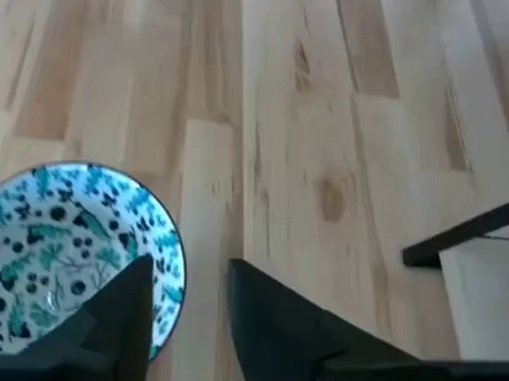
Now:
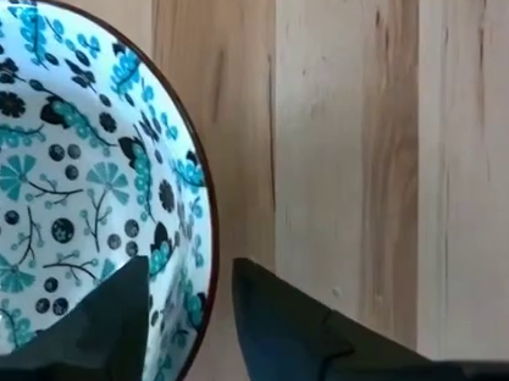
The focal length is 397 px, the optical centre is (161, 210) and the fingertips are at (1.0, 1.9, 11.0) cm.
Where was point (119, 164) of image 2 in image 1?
[116, 248]
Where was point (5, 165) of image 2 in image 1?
[44, 248]
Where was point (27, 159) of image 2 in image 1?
[58, 245]
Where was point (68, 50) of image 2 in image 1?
[109, 188]
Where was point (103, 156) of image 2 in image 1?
[106, 244]
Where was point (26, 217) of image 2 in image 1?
[53, 280]
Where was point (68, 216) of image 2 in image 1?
[82, 279]
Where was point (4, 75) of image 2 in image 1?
[63, 197]
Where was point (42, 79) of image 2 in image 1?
[82, 202]
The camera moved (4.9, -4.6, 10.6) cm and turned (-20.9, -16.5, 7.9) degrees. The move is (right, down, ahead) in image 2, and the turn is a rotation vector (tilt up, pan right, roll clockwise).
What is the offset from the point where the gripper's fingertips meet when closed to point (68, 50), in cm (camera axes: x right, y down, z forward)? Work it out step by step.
Match in image 1: (109, 188)
Lens distortion: small
Corrected for the turn = (109, 188) rotated by (20.9, 16.5, -7.9) degrees = (212, 32)
Parallax in x = 212 - 68 = 144 px
Pixels from centre = 212 - 161 = 51 px
Depth = (focal length * move right - pixels from centre * move ahead) / parallax = (397 * 4.9 - 51 * 10.6) / 144 = (1945.3 - 540.6) / 144 = 1404.7 / 144 = 9.8 cm
Right of the camera = (x - centre x) * depth / focal length = (68 - 161) * 9.8 / 397 = -2.3 cm
Down from the camera = (y - centre y) * depth / focal length = (50 - 210) * 9.8 / 397 = -3.9 cm
From the fingertips = (right, down, depth) - fingertips = (-2.3, -3.9, 9.8) - (1.0, 1.9, 11.0) = (-3.3, -5.8, -1.2) cm
If I closed now, would that point be between the fingertips? no
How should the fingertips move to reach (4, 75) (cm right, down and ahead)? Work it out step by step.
Match in image 1: (63, 197)
Lens distortion: small
Corrected for the turn = (63, 197) rotated by (20.9, 16.5, -7.9) degrees = (166, 52)
Parallax in x = 166 - 4 = 162 px
Pixels from centre = 166 - 161 = 5 px
Depth = (focal length * move right - pixels from centre * move ahead) / parallax = (397 * 4.9 - 5 * 10.6) / 162 = (1945.3 - 53) / 162 = 1892.3 / 162 = 11.7 cm
Right of the camera = (x - centre x) * depth / focal length = (4 - 161) * 11.7 / 397 = -4.6 cm
Down from the camera = (y - centre y) * depth / focal length = (75 - 210) * 11.7 / 397 = -4.0 cm
From the fingertips = (right, down, depth) - fingertips = (-4.6, -4.0, 11.7) - (1.0, 1.9, 11.0) = (-5.6, -5.9, 0.7) cm
If I closed now, would that point be between the fingertips? no
